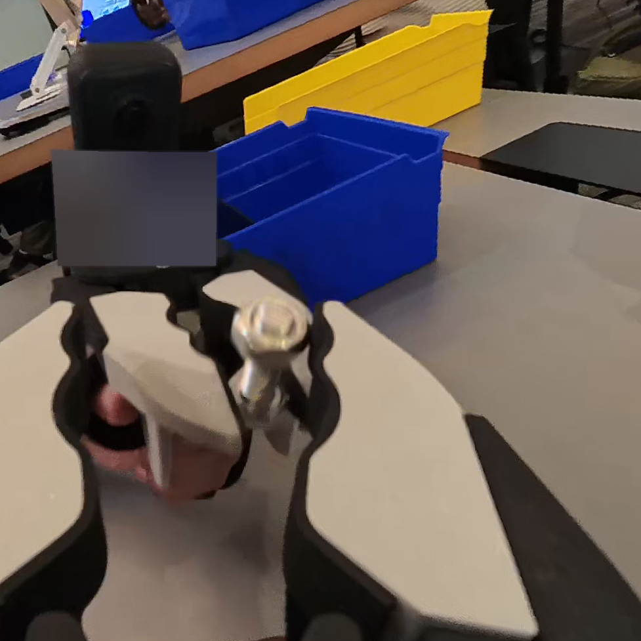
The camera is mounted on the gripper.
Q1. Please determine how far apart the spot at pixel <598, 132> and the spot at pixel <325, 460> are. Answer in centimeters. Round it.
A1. Straight line: 61cm.

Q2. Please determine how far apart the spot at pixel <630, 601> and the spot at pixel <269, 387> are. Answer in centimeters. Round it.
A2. Straight line: 8cm.

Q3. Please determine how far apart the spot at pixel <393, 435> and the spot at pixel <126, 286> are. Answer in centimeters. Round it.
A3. Straight line: 14cm.

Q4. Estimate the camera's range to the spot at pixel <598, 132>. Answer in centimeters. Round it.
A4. Estimated at 60cm.

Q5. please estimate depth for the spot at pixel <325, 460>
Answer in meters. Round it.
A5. The spot at pixel <325, 460> sits about 0.08m away.

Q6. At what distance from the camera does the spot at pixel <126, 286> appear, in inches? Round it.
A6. It's roughly 8in from the lens.

